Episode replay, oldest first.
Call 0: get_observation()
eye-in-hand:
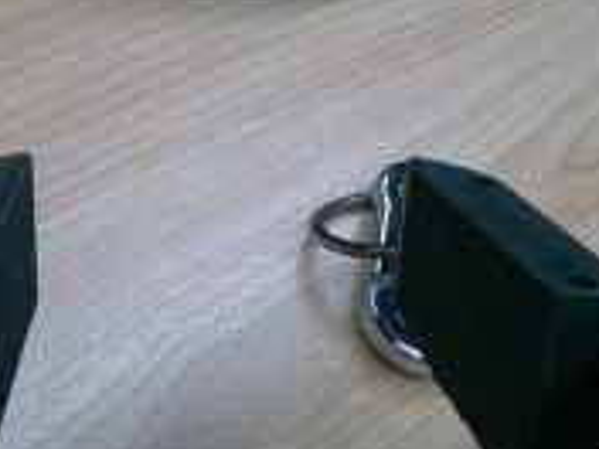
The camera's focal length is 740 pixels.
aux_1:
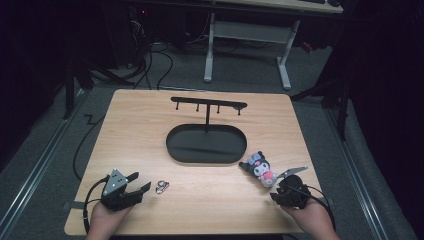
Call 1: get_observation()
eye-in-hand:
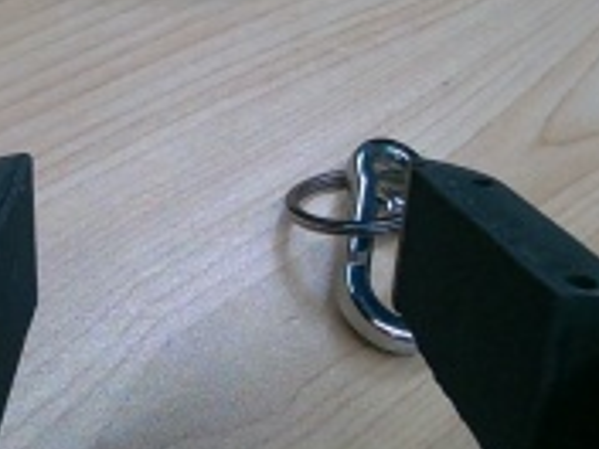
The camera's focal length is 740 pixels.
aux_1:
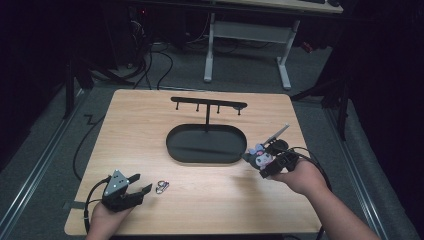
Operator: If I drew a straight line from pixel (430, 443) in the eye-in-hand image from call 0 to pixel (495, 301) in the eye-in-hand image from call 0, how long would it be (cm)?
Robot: 6.6 centimetres.
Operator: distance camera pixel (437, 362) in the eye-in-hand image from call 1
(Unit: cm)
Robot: 9.6 centimetres.
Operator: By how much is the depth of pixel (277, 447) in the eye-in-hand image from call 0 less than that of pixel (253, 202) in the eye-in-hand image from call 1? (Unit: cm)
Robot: 2.7 centimetres.
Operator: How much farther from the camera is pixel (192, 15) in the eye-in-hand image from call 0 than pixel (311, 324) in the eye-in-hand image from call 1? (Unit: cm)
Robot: 5.9 centimetres.
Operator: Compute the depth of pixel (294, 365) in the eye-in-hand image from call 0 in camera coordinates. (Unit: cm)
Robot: 14.7 centimetres.
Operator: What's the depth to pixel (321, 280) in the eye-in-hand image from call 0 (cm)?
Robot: 16.0 centimetres.
